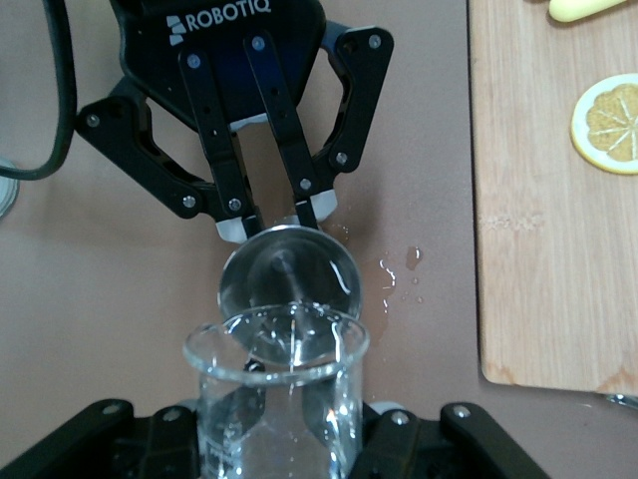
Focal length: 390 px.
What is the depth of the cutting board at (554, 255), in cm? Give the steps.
Physical size ≈ 22.2 cm
Edges: (554, 21), (554, 387)
Size in the image = 387 − 21 = 366 px
Depth = focal length × physical size / size in the image = 390 × 22.2 / 366 = 23.7 cm
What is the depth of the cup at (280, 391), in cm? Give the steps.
Physical size ≈ 4.6 cm
Edges: (200, 391), (361, 391)
Size in the image = 361 − 200 = 161 px
Depth = focal length × physical size / size in the image = 390 × 4.6 / 161 = 11.1 cm
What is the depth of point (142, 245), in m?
0.330
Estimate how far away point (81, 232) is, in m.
0.355
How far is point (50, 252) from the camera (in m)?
0.362
